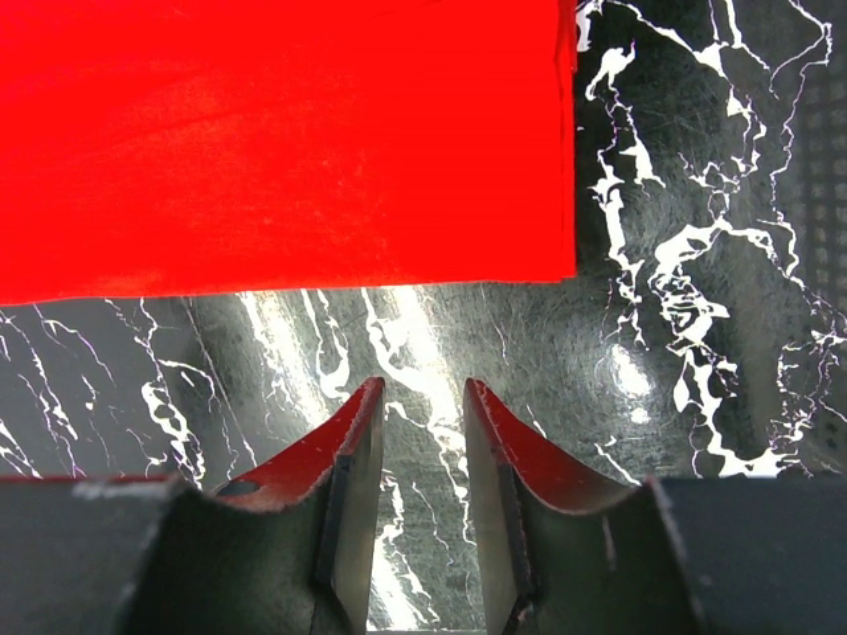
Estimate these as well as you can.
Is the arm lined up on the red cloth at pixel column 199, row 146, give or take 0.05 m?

Nope

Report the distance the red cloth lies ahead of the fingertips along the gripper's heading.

0.152 m

